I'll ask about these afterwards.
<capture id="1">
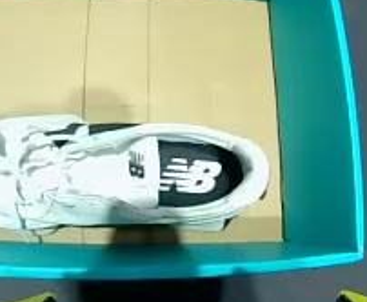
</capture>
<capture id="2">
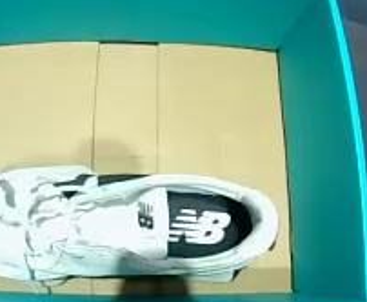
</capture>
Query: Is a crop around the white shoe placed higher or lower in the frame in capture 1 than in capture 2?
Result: Higher.
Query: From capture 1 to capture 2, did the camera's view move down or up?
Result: Up.
